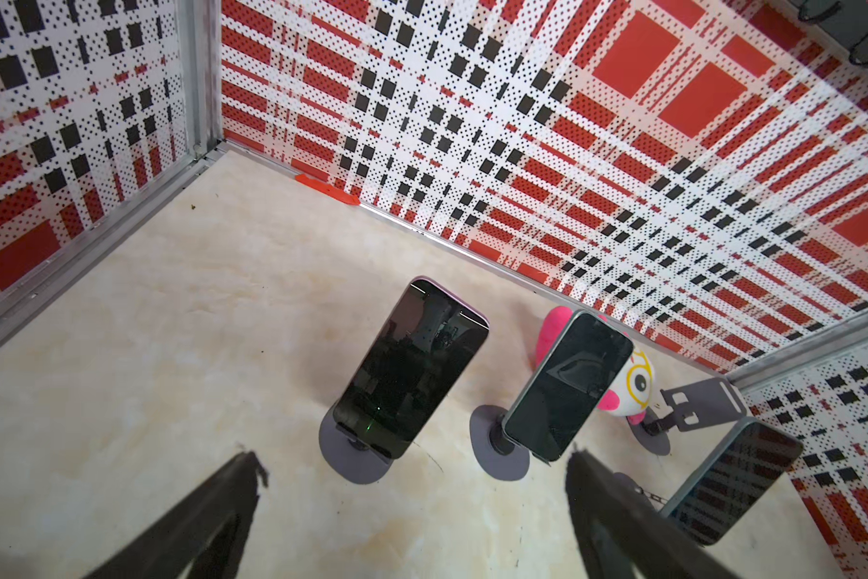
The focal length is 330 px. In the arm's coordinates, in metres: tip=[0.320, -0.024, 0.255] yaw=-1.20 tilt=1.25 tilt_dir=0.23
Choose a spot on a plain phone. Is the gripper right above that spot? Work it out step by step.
Plain phone: pixel (757, 451)
Spot straight below the gripper: (287, 567)
Offset right in the picture ~ 0.421 m
Offset up in the picture ~ 0.081 m
Picture right, in the arm's axes = (cos(yaw), sin(yaw)) = (cos(-1.20), sin(-1.20)) = (0.362, -0.932)
Picture up, in the arm's axes = (-sin(yaw), cos(yaw)) = (0.932, 0.362)
Move = offset right * picture right + offset up * picture up = 0.421 * (0.362, -0.932) + 0.081 * (0.932, 0.362) = (0.228, -0.363) m
New position = tip + move = (0.320, -0.024) + (0.228, -0.363) = (0.548, -0.387) m
Distance to move = sqrt(0.228**2 + (-0.363)**2) = 0.429 m
Lined up (within 0.02 m)? 0.429 >= 0.02, so no
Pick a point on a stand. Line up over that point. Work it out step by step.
Stand: pixel (503, 459)
Spot straight below the gripper: (287, 567)
Offset right in the picture ~ 0.226 m
Offset up in the picture ~ 0.099 m
Picture right, in the arm's axes = (cos(yaw), sin(yaw)) = (cos(-1.20), sin(-1.20)) = (0.362, -0.932)
Picture up, in the arm's axes = (-sin(yaw), cos(yaw)) = (0.932, 0.362)
Move = offset right * picture right + offset up * picture up = 0.226 * (0.362, -0.932) + 0.099 * (0.932, 0.362) = (0.174, -0.175) m
New position = tip + move = (0.320, -0.024) + (0.174, -0.175) = (0.494, -0.199) m
Distance to move = sqrt(0.174**2 + (-0.175)**2) = 0.247 m
Lined up to begin with (within 0.02 m)? 0.247 >= 0.02, so no
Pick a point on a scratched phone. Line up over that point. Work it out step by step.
Scratched phone: pixel (432, 336)
Spot straight below the gripper: (287, 567)
Offset right in the picture ~ 0.058 m
Offset up in the picture ~ 0.119 m
Picture right, in the arm's axes = (cos(yaw), sin(yaw)) = (cos(-1.20), sin(-1.20)) = (0.362, -0.932)
Picture up, in the arm's axes = (-sin(yaw), cos(yaw)) = (0.932, 0.362)
Move = offset right * picture right + offset up * picture up = 0.058 * (0.362, -0.932) + 0.119 * (0.932, 0.362) = (0.132, -0.011) m
New position = tip + move = (0.320, -0.024) + (0.132, -0.011) = (0.452, -0.035) m
Distance to move = sqrt(0.132**2 + (-0.011)**2) = 0.132 m
Lined up to begin with (within 0.02 m)? 0.132 >= 0.02, so no
